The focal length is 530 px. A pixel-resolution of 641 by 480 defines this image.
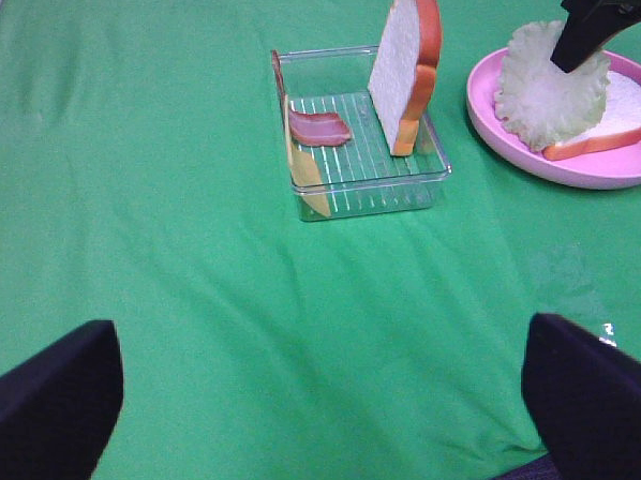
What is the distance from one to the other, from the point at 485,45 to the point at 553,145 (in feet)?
0.662

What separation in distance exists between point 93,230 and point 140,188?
0.190 ft

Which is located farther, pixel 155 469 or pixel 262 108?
pixel 262 108

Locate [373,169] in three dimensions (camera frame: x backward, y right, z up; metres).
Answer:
(-0.501, 0.051, 0.067)

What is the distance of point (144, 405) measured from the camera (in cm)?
36.7

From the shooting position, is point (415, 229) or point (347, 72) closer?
point (415, 229)

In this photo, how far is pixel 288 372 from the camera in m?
0.381

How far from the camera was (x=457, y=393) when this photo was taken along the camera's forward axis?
0.372 metres

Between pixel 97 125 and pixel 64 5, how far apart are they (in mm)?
255

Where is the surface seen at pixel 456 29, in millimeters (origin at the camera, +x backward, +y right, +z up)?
(-652, 169, 263)

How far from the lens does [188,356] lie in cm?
38.8

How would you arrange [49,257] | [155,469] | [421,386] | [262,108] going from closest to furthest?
1. [155,469]
2. [421,386]
3. [49,257]
4. [262,108]

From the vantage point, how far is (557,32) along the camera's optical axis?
460 mm

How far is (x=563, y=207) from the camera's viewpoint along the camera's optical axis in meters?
0.475

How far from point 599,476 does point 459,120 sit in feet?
1.606

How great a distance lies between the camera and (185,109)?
554 millimetres

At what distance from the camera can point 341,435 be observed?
35.5 cm

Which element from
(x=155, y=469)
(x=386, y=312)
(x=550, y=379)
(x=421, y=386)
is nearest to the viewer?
(x=550, y=379)

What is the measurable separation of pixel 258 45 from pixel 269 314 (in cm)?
36.6

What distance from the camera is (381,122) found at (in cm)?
53.1

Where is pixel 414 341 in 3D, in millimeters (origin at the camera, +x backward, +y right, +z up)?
(-395, 69, -75)

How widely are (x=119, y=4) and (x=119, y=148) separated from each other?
0.278 meters

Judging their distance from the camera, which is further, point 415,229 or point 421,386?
point 415,229
